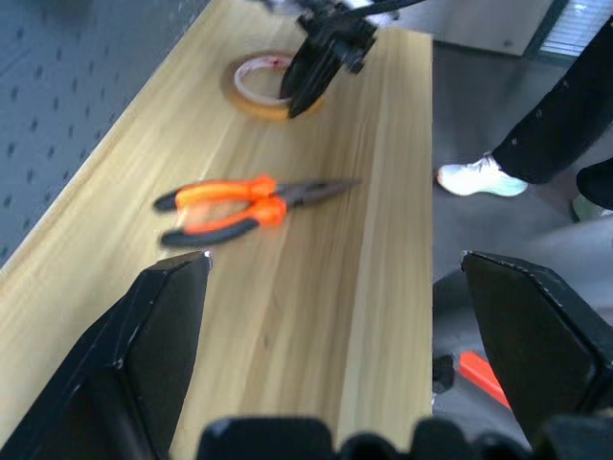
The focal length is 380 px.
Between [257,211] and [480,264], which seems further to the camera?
[257,211]

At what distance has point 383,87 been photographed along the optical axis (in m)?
0.410

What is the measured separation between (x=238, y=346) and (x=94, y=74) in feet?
0.793

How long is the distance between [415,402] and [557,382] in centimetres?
18.1

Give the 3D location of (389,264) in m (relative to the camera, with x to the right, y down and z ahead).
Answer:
(0.062, 0.024, 0.282)

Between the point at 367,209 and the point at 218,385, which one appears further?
the point at 367,209

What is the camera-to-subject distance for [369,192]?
32.1cm

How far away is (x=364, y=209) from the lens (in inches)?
12.21

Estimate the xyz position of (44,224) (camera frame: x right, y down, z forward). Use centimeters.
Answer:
(-19.1, -0.6, 27.4)

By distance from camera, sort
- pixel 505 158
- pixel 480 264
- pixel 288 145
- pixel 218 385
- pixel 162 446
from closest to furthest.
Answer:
pixel 162 446
pixel 480 264
pixel 218 385
pixel 288 145
pixel 505 158

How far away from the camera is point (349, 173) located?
331 mm

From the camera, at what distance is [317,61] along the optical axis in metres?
0.331

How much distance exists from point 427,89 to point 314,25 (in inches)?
6.52

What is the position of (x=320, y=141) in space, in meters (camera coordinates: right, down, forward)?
(0.013, -0.084, 0.350)

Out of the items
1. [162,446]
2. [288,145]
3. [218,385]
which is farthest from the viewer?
[288,145]

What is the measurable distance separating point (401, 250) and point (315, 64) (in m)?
0.180

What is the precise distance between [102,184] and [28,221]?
5.7cm

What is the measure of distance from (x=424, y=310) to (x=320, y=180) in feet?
0.426

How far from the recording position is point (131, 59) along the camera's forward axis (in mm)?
344

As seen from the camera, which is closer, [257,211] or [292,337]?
[292,337]

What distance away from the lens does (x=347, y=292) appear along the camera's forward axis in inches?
10.50

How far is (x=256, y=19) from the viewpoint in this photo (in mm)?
464

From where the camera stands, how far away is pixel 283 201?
0.291m
